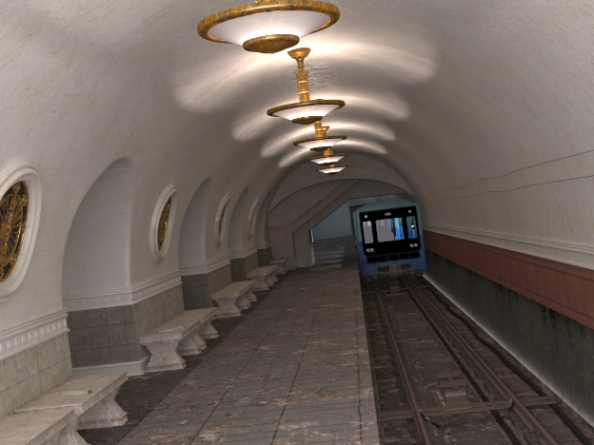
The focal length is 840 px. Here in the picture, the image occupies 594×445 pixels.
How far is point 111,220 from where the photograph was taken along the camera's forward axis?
451 inches

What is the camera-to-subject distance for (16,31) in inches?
226

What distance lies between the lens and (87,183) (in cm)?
913

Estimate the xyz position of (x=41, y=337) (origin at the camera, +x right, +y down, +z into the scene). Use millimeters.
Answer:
(-2483, 1114, 8193)

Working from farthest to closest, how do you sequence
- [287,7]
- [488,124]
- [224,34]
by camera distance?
1. [488,124]
2. [224,34]
3. [287,7]

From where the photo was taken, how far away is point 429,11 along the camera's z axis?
8.03 m

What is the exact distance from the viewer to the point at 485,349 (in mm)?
16103

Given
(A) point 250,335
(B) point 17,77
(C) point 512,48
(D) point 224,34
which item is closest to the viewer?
(D) point 224,34

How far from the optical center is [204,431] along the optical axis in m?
7.91

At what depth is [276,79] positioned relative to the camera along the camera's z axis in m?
12.5

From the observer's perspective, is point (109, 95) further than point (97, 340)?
No

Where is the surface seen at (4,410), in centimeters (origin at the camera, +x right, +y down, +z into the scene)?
(-249, 160, 718)

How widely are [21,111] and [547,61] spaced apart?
4421 mm

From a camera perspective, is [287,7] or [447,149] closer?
[287,7]

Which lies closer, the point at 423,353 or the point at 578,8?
the point at 578,8

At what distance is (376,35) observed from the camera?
32.0 feet

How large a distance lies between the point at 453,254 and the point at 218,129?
31.8 feet

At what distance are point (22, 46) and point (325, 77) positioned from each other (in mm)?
7564

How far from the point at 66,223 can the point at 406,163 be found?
16.2m

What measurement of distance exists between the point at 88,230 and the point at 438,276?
17.7 metres

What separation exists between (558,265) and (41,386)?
6247mm

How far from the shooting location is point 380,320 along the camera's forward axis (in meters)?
21.5

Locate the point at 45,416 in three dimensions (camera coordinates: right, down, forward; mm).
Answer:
(-2066, 1597, 6922)
